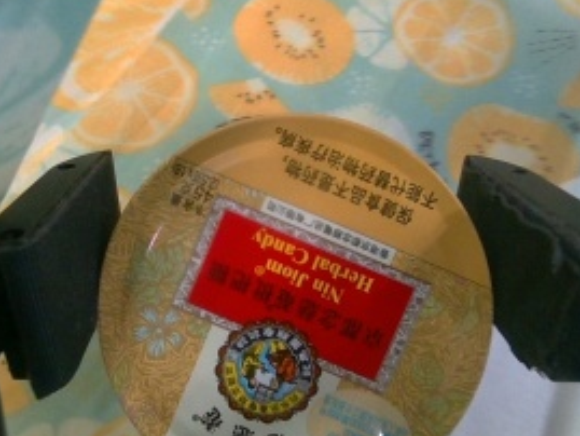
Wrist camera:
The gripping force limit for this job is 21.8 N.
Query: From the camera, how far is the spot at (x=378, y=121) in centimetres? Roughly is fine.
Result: 18 cm
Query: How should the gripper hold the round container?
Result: Grip gently on opposite sides of the rim
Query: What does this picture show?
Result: A round gold Nin Jiom Herbal Candy tin sits upside down in view between two dark gripper fingers, over a surface printed with orange and kiwi slices.
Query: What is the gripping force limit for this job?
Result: The gripping force limit is 21.8 N.
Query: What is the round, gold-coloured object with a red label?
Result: A tin of herbal candy
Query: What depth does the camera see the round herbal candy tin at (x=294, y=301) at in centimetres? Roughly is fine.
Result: 8 cm
